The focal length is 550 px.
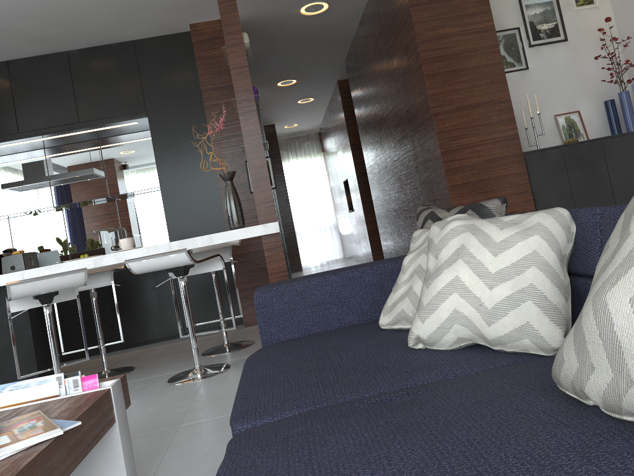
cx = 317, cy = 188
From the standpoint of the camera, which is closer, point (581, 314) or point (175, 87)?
point (581, 314)

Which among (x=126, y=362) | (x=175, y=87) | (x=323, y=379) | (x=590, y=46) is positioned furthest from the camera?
(x=175, y=87)

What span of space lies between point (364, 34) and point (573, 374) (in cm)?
467

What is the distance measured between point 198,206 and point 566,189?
9.31 ft

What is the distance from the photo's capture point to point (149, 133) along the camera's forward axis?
16.7ft

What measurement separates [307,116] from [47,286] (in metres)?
6.86

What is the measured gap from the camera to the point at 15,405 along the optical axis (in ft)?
5.31

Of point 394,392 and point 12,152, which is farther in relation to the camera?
point 12,152

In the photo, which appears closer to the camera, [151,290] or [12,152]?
[151,290]

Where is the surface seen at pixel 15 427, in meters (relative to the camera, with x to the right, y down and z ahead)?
(-0.72, 0.57, 1.32)

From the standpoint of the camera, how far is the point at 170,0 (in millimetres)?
4097

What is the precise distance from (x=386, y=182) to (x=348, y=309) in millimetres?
3463

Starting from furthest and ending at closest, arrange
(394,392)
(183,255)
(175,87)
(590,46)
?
(175,87), (590,46), (183,255), (394,392)

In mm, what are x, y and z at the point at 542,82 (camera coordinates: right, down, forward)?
(1714, -814, 4166)

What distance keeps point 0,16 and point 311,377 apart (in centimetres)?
368

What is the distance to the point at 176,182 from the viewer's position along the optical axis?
15.1 feet

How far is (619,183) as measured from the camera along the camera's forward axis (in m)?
3.73

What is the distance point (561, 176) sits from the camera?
370 cm

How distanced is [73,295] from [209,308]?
149 cm

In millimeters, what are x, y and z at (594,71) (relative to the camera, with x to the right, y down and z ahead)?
(2135, -903, 4204)

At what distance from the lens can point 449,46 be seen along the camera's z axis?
3683mm

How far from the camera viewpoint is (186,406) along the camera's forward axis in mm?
2491

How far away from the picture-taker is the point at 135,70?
4.66 meters
